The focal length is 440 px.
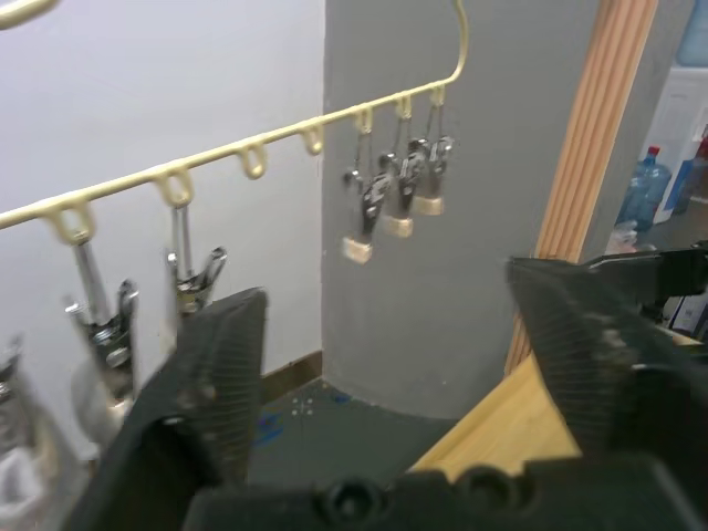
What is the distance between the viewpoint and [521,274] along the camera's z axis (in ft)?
0.320

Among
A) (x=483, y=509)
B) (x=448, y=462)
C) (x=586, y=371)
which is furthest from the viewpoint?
(x=448, y=462)

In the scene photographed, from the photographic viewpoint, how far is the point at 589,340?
7.1 centimetres

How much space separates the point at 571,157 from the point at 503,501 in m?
0.431

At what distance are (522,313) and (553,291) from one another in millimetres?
14

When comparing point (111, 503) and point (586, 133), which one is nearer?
point (111, 503)

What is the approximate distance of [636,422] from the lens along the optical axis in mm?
66

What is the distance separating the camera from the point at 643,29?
361mm

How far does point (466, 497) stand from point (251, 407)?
0.145 ft

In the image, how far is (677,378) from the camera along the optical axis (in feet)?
0.204

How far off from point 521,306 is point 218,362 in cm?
6.4

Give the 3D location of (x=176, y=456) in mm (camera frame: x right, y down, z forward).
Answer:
(-29, 31, 69)

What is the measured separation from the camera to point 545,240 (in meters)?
0.455

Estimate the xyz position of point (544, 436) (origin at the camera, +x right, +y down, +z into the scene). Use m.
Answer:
(0.156, 0.143, 0.359)

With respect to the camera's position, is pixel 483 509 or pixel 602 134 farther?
pixel 602 134

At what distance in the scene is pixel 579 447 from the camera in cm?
7.6

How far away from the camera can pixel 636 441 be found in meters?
0.066

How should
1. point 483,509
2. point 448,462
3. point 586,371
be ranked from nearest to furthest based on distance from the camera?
point 483,509
point 586,371
point 448,462

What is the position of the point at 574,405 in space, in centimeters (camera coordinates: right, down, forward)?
(3.8, 2.5, 7.6)

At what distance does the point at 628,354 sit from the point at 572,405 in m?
0.016

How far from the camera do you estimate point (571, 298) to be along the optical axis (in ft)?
0.257

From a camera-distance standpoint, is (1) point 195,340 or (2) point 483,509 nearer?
(2) point 483,509
